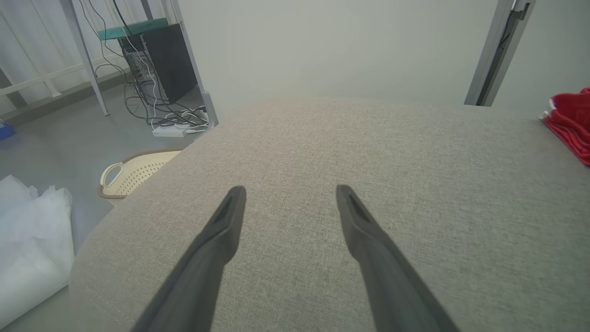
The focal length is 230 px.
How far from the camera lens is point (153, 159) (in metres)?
0.853

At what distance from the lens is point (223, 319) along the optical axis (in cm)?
15.9

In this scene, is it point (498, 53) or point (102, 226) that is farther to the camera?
point (498, 53)

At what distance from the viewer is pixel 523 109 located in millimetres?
569

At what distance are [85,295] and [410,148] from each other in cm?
38.6

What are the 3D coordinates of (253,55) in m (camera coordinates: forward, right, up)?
(0.764, -0.140, 0.407)

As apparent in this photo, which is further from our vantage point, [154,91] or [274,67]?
[154,91]

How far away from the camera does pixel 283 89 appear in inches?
31.43

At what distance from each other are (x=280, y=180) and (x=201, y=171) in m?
0.114

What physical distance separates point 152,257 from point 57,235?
32.18 inches

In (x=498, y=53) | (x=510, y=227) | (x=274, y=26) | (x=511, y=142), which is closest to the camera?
(x=510, y=227)

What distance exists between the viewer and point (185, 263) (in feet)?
0.210

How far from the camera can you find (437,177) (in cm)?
23.1

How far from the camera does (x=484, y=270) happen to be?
0.159 metres

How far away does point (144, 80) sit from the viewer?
1.500 m

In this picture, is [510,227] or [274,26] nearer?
[510,227]

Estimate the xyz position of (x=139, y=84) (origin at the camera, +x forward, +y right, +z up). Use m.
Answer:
(1.492, -1.045, 0.610)

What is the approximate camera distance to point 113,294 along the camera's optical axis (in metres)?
0.199

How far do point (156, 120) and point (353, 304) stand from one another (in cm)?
158.2

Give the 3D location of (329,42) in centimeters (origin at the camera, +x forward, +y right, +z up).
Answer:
(65.4, 9.9, 38.6)

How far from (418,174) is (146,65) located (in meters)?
1.770

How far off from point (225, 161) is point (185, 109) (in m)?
1.376

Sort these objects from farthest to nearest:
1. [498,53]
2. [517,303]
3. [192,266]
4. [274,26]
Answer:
1. [274,26]
2. [498,53]
3. [517,303]
4. [192,266]
